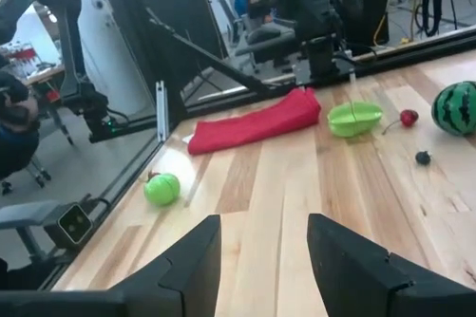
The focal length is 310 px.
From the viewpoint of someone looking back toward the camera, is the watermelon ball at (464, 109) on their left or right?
left

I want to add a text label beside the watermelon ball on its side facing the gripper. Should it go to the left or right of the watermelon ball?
left

